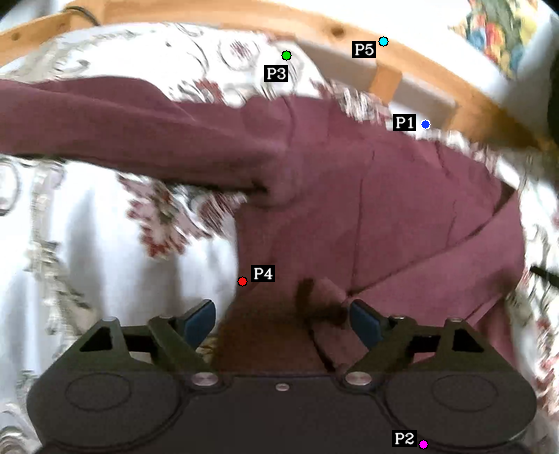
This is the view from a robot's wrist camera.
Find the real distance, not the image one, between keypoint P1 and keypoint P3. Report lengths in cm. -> 30.6
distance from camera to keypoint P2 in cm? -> 3.4
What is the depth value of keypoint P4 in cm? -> 17.0
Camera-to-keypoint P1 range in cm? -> 41.3
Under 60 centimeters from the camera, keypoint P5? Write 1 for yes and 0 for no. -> 1
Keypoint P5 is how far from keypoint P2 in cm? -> 44.5
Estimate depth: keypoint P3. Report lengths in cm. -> 27.0
